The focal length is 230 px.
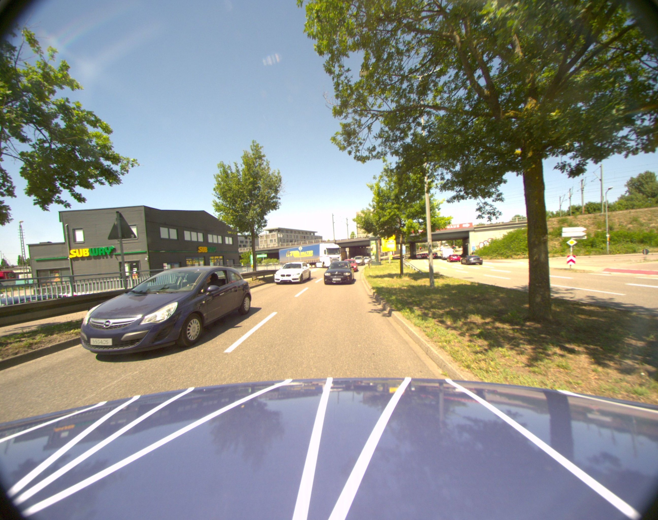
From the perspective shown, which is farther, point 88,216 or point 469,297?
point 88,216

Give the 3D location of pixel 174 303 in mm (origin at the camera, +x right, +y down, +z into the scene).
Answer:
(-2934, 762, 4359)

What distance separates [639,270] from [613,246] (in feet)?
71.9

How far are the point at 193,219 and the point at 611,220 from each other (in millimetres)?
61928

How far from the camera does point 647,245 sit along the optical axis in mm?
30234

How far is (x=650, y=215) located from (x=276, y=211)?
2210 inches

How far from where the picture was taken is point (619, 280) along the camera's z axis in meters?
12.7

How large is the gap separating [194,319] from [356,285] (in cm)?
1069

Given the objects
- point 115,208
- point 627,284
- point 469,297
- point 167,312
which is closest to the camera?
point 167,312

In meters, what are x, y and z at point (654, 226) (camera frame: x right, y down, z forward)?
(47.17, -5.23, 33.62)

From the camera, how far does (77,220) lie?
1996 centimetres

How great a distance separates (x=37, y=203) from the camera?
4.92 m

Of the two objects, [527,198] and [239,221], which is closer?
[527,198]

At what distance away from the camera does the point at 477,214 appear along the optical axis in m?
6.67

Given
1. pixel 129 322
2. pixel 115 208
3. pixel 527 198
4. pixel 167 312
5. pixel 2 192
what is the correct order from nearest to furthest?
pixel 129 322
pixel 167 312
pixel 527 198
pixel 2 192
pixel 115 208

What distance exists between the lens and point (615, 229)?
35.5 m

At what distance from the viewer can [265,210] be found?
601 inches

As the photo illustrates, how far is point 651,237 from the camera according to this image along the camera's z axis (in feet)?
103

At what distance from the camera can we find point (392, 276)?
59.7ft

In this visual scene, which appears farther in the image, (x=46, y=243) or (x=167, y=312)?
(x=46, y=243)

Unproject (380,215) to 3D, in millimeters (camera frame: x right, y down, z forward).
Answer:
(3086, -2866, 14201)

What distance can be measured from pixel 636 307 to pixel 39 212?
1553cm

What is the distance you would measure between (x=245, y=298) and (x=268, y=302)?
8.38 feet
